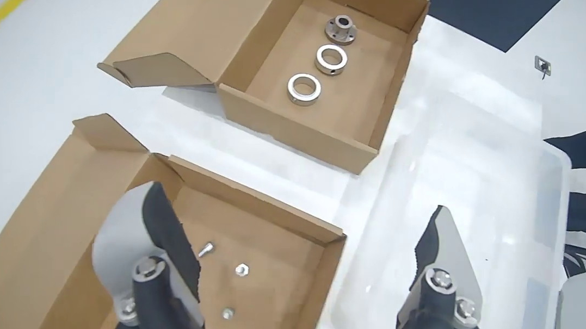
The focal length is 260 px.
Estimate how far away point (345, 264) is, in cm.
33.3
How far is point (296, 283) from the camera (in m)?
0.316
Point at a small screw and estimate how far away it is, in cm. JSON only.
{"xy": [205, 248], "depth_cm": 31.3}
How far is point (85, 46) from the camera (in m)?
1.190
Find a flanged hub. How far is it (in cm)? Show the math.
Pixel: (343, 28)
Edge pixels: (333, 18), (348, 44)
Span in the image = √((348 - 333)² + (44 - 18)²) = 30 px
Actual span ≈ 4.8 cm
Distance = focal length × actual span / span in the image = 260 × 4.8 / 30 = 41.6 cm
